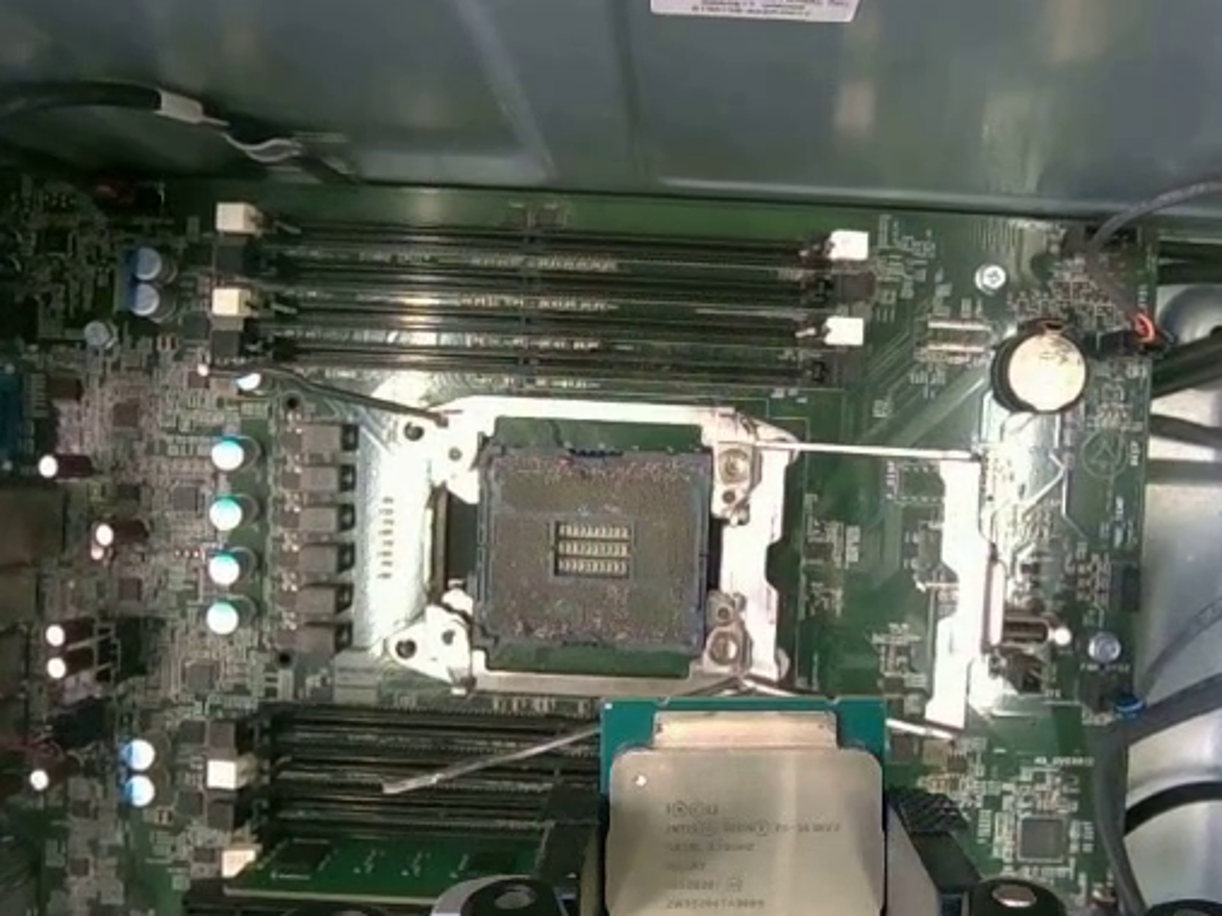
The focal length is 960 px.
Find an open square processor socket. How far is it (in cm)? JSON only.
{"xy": [589, 553], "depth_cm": 24.6}
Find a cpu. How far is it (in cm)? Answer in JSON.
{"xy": [743, 856], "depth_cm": 14.4}
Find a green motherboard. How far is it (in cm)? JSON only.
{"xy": [933, 348], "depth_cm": 24.8}
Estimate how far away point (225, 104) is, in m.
0.200
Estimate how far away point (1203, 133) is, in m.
0.182
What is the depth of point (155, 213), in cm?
24.4
